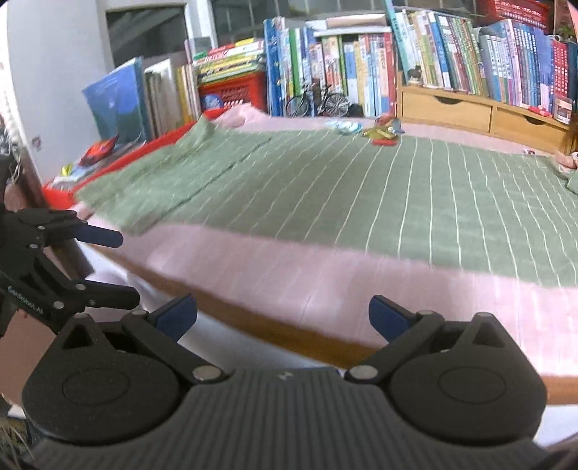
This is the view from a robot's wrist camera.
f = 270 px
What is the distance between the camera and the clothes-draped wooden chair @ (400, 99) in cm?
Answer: No clothes-draped wooden chair in view, so I can't say.
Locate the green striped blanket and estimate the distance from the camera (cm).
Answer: (361, 188), 31.7 centimeters
